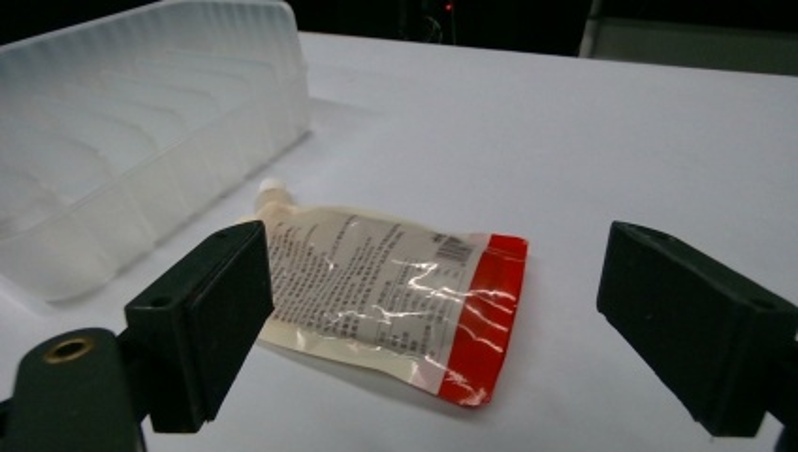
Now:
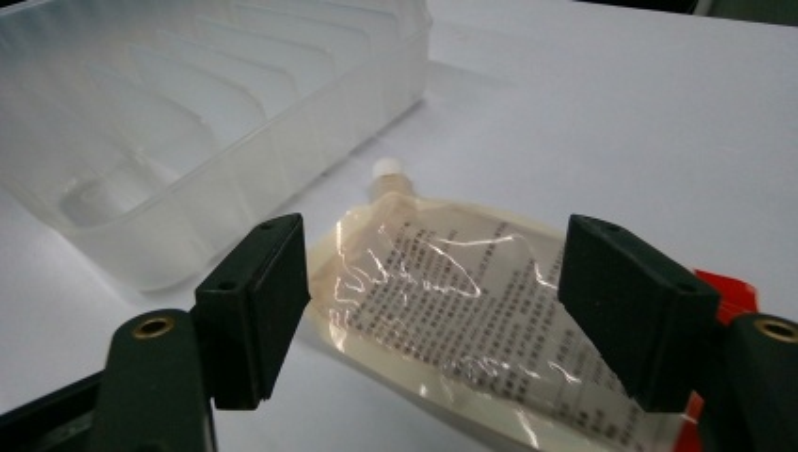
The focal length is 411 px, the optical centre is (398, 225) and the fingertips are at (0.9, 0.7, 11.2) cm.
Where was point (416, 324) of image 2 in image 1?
[284, 297]
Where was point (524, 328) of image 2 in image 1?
[357, 285]
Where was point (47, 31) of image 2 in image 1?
out of view
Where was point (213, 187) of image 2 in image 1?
[113, 206]
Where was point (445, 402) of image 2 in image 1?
[298, 346]
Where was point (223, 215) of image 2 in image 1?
[126, 232]
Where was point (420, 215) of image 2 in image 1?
[293, 217]
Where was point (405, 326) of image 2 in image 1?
[276, 300]
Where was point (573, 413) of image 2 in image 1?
[388, 338]
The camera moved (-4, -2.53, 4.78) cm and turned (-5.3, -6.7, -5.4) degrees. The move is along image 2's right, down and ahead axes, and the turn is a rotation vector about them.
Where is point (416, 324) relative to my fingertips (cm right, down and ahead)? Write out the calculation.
Same point in image 1: (284, 297)
Lens distortion: small
Without the rotation = (284, 297) rotated by (5.3, 6.7, 5.4) degrees = (331, 249)
Parallax in x = 331 - 416 = -85 px
Pixels from centre = 331 - 398 = -67 px
Depth = (focal length * move right - pixels from centre * move ahead) / parallax = (411 * (-4) - (-67) * 4.78) / (-85) = (-1644 - (-320.26)) / (-85) = -1323.74 / (-85) = 15.6 cm
Right of the camera = (x - centre x) * depth / focal length = (416 - 398) * 15.6 / 411 = 0.7 cm
Down from the camera = (y - centre y) * depth / focal length = (324 - 225) * 15.6 / 411 = 3.8 cm
Offset = (right, down, depth) - fingertips = (0.7, 3.8, 15.6) - (0.9, 0.7, 11.2) = (-0.2, 3.1, 4.4) cm
Between the fingers? no
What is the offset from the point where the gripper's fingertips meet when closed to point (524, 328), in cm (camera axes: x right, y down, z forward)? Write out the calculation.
Same point in image 1: (357, 285)
Lens distortion: small
Without the rotation = (357, 285) rotated by (5.3, 6.7, 5.4) degrees = (402, 245)
Parallax in x = 402 - 524 = -122 px
Pixels from centre = 402 - 398 = 4 px
Depth = (focal length * move right - pixels from centre * move ahead) / parallax = (411 * (-4) - 4 * 4.78) / (-122) = (-1644 - 19.12) / (-122) = -1663.12 / (-122) = 13.6 cm
Right of the camera = (x - centre x) * depth / focal length = (524 - 398) * 13.6 / 411 = 4.2 cm
Down from the camera = (y - centre y) * depth / focal length = (328 - 225) * 13.6 / 411 = 3.4 cm
Offset = (right, down, depth) - fingertips = (4.2, 3.4, 13.6) - (0.9, 0.7, 11.2) = (3.3, 2.7, 2.4) cm
Between the fingers? no
